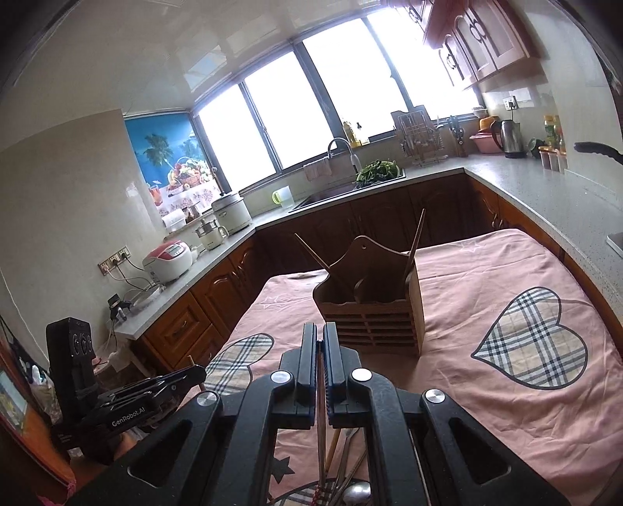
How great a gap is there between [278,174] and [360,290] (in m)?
2.09

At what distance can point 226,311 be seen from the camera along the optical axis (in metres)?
1.31

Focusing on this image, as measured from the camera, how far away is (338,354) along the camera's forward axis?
0.311 feet

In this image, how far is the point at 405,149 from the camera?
140.6 centimetres

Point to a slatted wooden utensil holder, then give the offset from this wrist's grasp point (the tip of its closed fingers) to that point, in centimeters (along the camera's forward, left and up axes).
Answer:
[372,315], offset (19.9, -7.7, -3.2)

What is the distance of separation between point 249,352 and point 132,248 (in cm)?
138.5

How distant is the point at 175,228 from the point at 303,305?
155.6cm

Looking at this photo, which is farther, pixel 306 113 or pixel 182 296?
pixel 306 113

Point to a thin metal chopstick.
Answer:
[321, 420]

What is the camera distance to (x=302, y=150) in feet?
6.62

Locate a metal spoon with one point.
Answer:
(358,492)

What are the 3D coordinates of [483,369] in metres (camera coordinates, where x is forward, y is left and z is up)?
(0.251, -0.230, -0.142)

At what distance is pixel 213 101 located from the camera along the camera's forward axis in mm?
1908

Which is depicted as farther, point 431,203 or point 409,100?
point 409,100

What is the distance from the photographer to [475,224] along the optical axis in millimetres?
1120

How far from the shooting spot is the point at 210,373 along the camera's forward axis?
1.573ft

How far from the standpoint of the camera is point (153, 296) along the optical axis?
3.541 ft

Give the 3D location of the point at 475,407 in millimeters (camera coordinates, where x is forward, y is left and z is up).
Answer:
(212, -199, -176)

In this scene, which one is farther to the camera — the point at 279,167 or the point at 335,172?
the point at 279,167

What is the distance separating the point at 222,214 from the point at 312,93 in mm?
1313
